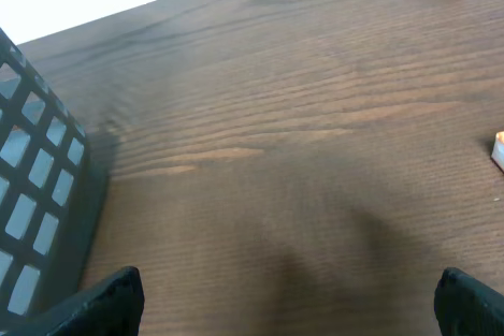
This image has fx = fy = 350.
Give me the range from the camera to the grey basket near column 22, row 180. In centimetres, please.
21.0
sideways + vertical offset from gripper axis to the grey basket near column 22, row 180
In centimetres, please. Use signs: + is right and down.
[-16.0, 2.9]
